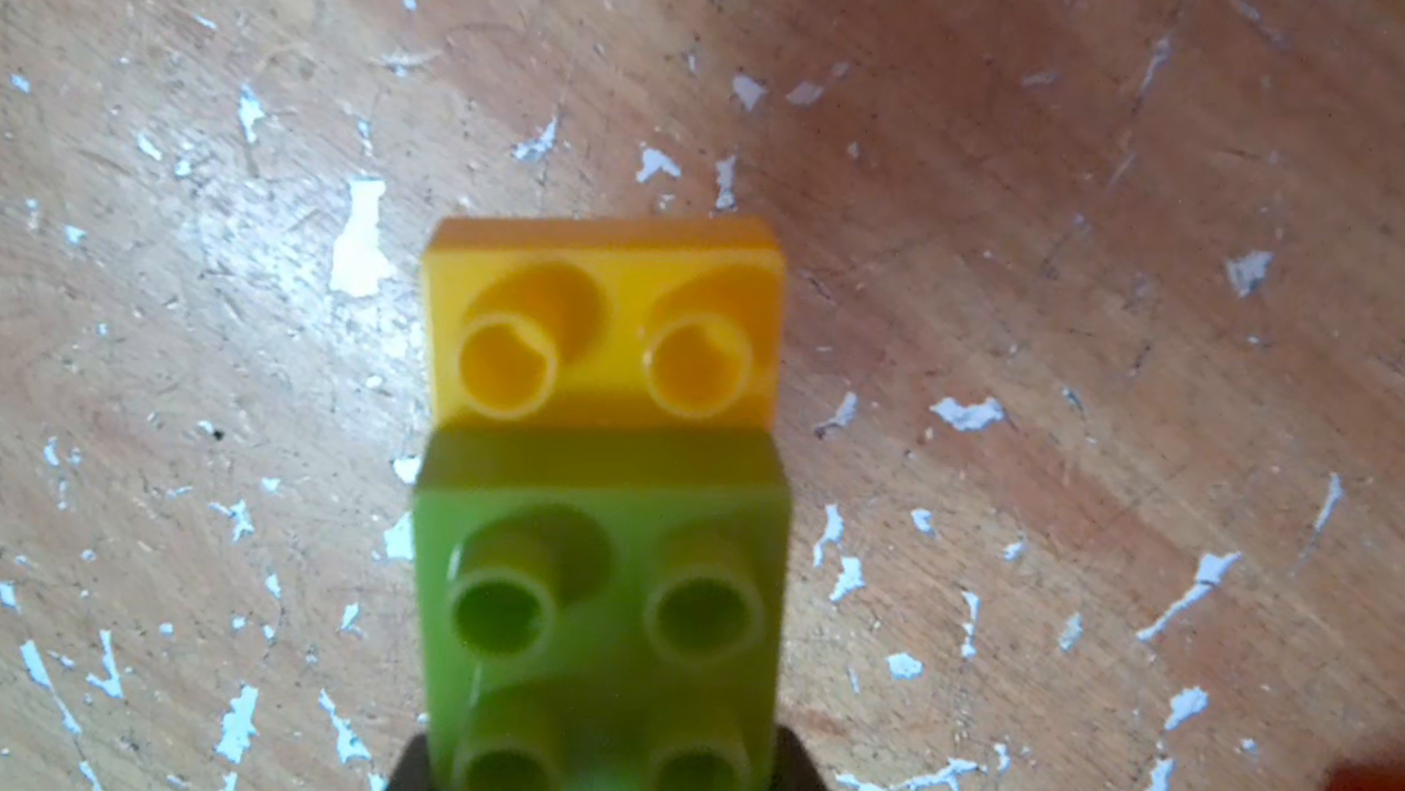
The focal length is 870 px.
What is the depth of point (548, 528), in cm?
7.1
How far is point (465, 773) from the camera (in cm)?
7.4
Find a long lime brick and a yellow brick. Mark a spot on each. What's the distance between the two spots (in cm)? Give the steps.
Long lime brick: at (604, 684), depth ≈ 7.5 cm
Yellow brick: at (604, 321), depth ≈ 7.4 cm
Gap across the image ≈ 2.9 cm
Depth gap = 7.5 - 7.4 = 0.1 cm
Straight-line distance = √(gap across the image² + depth gap²) = √(2.9² + 0.1²) = 2.9 cm
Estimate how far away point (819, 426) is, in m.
0.15
